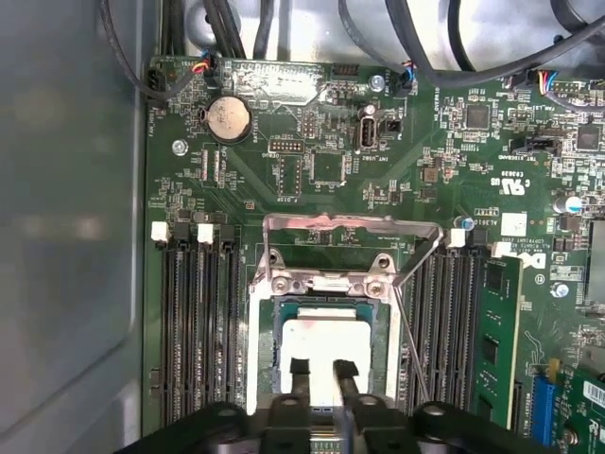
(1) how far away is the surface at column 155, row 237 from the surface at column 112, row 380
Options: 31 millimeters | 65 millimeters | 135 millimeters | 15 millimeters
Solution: 65 millimeters
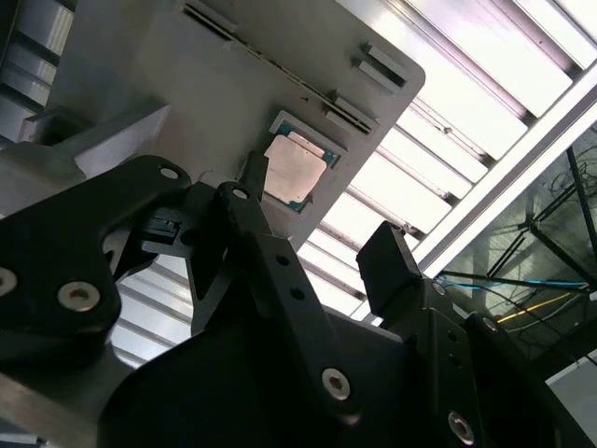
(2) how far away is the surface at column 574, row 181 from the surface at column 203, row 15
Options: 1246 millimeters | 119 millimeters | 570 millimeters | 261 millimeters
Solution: 1246 millimeters
